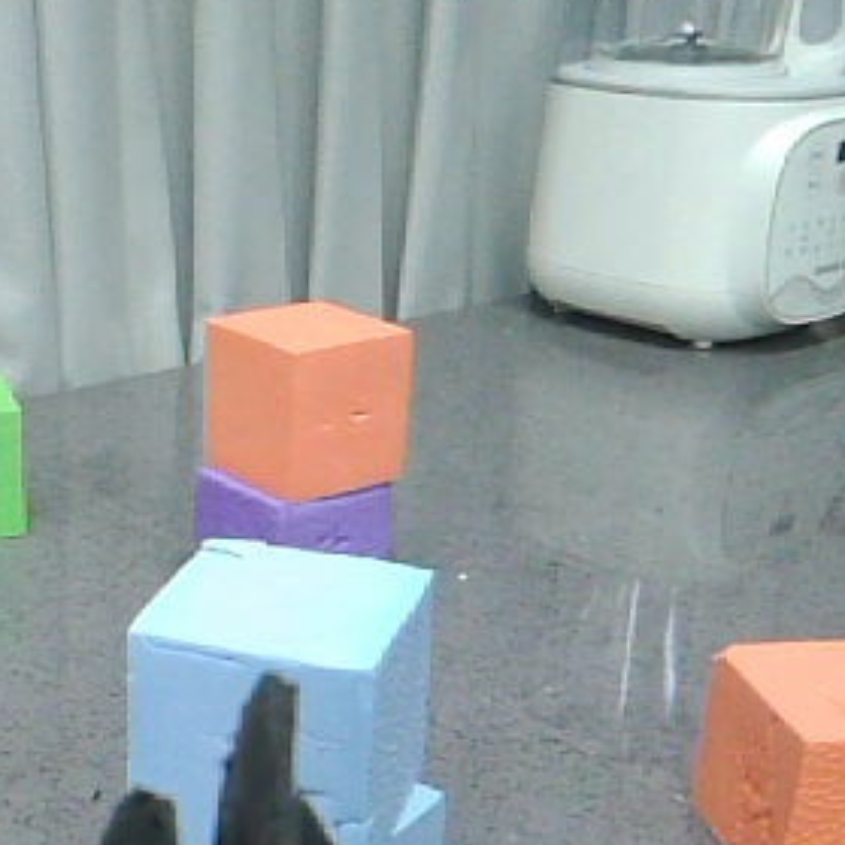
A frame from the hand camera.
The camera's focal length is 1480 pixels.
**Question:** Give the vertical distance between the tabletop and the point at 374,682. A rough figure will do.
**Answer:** around 114 mm

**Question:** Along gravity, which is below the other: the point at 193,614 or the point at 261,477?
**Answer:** the point at 261,477

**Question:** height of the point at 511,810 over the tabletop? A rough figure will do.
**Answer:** around 0 mm

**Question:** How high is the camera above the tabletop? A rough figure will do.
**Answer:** around 273 mm

